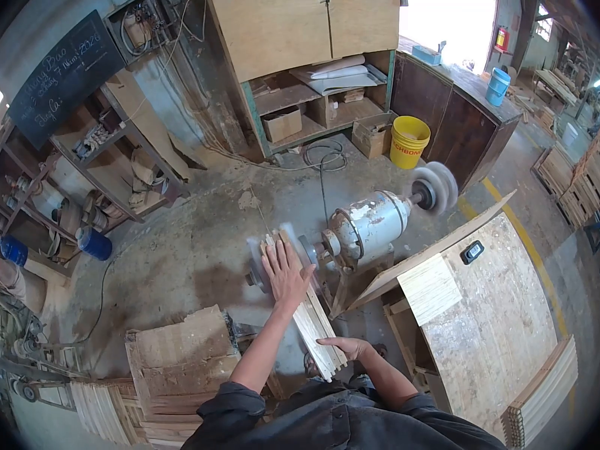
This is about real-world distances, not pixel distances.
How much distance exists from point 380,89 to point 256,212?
156.2cm

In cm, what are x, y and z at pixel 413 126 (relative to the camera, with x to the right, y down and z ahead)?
(98.8, -84.0, 168.7)

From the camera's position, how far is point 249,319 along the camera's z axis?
140.1 centimetres

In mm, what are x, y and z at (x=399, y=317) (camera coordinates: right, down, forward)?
(560, 517, 1133)

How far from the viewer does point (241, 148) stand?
2.08 m

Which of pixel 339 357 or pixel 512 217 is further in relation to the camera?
pixel 512 217

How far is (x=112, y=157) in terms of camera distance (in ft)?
4.58

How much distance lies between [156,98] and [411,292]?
7.488 ft

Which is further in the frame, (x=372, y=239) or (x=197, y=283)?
(x=197, y=283)

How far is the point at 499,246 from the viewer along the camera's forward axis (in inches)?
25.12

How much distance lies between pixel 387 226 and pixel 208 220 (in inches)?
59.28

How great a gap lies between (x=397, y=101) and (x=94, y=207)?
309.3 centimetres

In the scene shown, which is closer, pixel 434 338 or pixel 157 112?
pixel 434 338

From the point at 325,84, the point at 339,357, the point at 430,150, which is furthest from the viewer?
the point at 430,150

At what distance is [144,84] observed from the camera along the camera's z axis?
4.518ft

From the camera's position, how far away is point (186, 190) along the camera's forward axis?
1844 mm

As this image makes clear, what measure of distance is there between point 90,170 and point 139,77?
890 millimetres

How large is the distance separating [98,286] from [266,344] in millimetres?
2219

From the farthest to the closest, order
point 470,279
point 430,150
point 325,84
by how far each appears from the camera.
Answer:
1. point 430,150
2. point 325,84
3. point 470,279

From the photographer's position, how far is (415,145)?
1.66 m

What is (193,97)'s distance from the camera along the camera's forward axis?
1.66m

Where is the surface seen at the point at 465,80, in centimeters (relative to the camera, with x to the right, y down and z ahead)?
(126.0, -106.9, 113.9)

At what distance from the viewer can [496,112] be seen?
93.5 centimetres
